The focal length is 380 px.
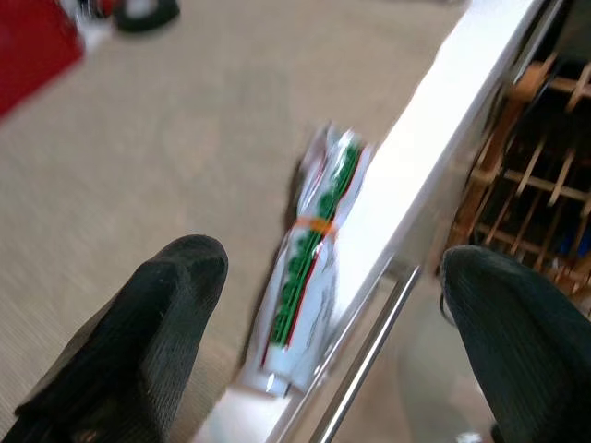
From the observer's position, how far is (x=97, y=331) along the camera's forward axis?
6.0 centimetres

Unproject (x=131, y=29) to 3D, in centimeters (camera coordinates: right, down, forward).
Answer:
(-18.1, -21.0, 40.5)

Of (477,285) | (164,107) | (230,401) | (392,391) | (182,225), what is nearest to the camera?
(477,285)

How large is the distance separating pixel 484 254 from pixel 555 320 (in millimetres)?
27

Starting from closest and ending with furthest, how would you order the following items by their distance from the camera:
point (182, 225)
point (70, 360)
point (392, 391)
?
point (70, 360), point (182, 225), point (392, 391)

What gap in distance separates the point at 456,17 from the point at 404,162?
0.184 meters

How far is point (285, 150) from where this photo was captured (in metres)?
0.273

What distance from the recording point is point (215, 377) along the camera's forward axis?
195 millimetres

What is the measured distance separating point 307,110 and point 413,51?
0.371ft

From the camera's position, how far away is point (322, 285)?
0.207m

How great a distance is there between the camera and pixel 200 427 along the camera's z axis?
7.30 inches

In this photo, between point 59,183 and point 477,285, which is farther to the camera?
point 59,183

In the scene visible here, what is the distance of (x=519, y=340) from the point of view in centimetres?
7.0

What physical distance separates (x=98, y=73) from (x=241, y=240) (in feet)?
0.847

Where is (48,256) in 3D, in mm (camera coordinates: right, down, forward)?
(-170, 24, 254)

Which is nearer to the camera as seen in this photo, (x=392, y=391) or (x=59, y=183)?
(x=59, y=183)

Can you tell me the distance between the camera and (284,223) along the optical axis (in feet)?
0.782

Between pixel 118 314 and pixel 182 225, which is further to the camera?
pixel 182 225

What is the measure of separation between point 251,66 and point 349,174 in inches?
6.39

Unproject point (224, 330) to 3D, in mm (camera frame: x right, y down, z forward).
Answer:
(-40, 60, 206)

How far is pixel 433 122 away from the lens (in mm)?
276

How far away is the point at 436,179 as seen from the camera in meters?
0.288

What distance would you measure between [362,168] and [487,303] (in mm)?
179
